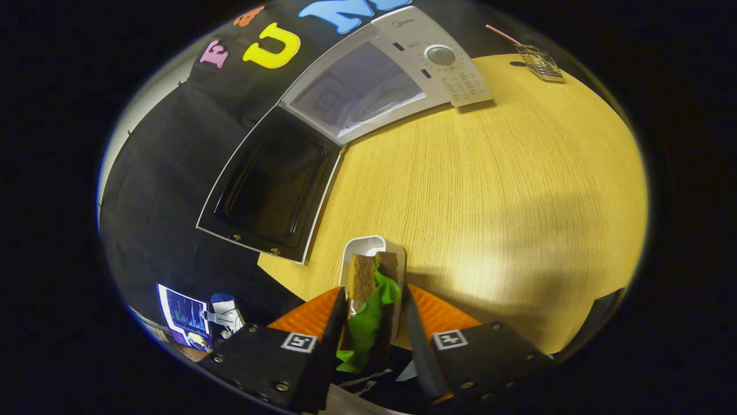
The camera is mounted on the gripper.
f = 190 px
### whats closer to the camera the surface at [293, 301] or the surface at [378, 145]
1) the surface at [293, 301]
2) the surface at [378, 145]
2)

### Let me know the depth of the surface at [397, 101].
1) 32.5cm
2) 15.8cm
1)

### Compute the depth of the surface at [284, 136] in camera coordinates.
1) 18.6cm
2) 64.9cm
3) 34.7cm
3)

